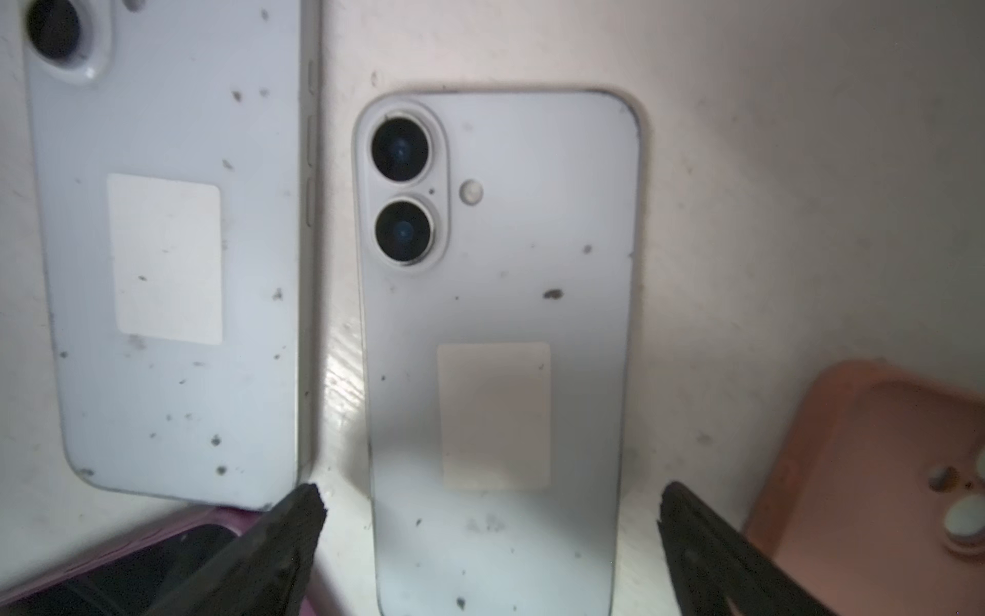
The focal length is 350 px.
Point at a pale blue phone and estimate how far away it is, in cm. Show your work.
Position in the image: (495, 346)
Opposite edges: (365, 353), (626, 353)
Apparent size = 626 - 365 = 261 px
Real size: about 7.4 cm
Distance from the camera = focal length * real size / apparent size = 350 * 7.4 / 261 = 9.9 cm
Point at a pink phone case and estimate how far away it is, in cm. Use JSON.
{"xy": [880, 480], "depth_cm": 9.9}
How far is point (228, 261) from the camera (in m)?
0.090
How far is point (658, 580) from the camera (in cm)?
10.8
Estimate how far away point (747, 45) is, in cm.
8.4
